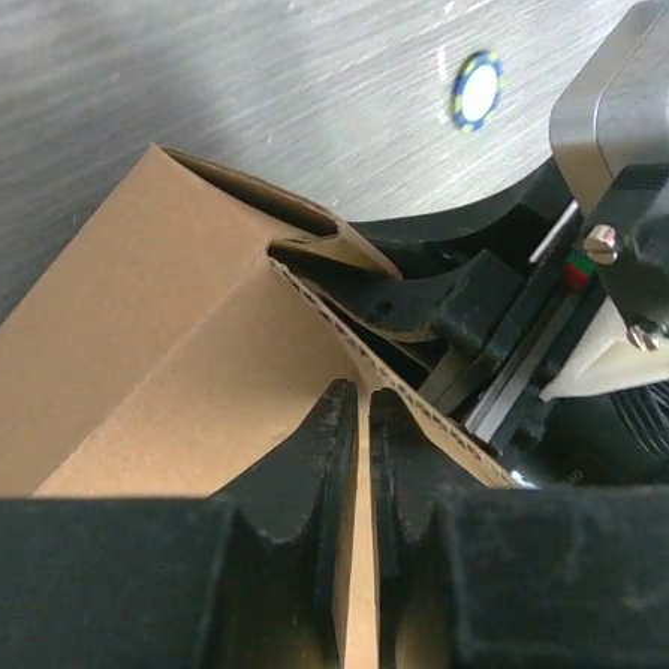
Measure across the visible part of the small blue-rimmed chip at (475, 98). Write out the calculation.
True span: about 4.0 cm
Edges: (467, 131), (487, 51)
Apparent span = sqrt((487 - 467)^2 + (131 - 51)^2) = 82 px
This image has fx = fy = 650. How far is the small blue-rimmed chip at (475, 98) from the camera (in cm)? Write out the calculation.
Distance = focal length * true span / apparent span = 650 * 4.0 / 82 = 31.7 cm
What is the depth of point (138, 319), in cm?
15.1
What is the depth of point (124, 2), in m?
0.187
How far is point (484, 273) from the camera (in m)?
0.142
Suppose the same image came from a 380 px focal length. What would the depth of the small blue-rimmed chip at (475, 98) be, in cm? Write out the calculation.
Distance = focal length * true span / apparent span = 380 * 4.0 / 82 = 18.5 cm
